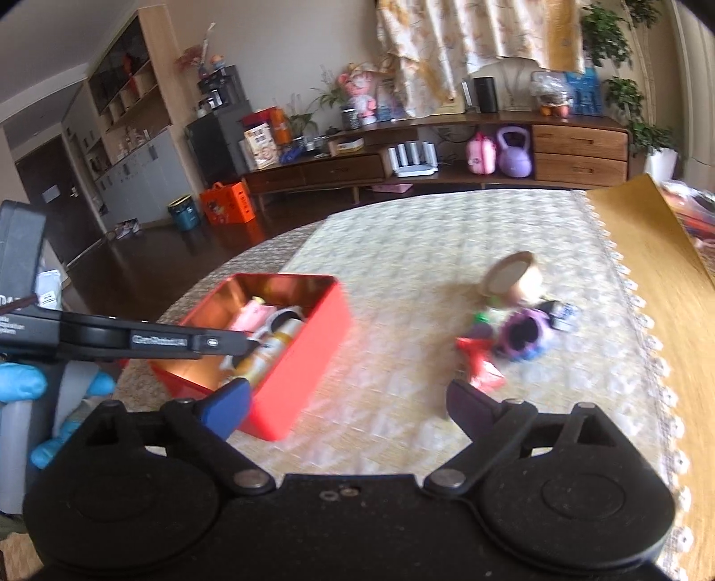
Question: I need to know which is nearer the camera, the surface at (x=156, y=180) or the surface at (x=595, y=178).
Answer: the surface at (x=595, y=178)

Question: What is the depth value of the surface at (x=310, y=76)? No need to be exact.
Answer: approx. 1854 millimeters

Question: Along the optical axis, what's the offset from the surface at (x=577, y=211) to the surface at (x=553, y=57)? No need to be exact.
Answer: approx. 608 millimeters

Question: From this vantage point, how far off is the surface at (x=68, y=300)? No need to be exact.
Answer: approx. 2506 millimeters

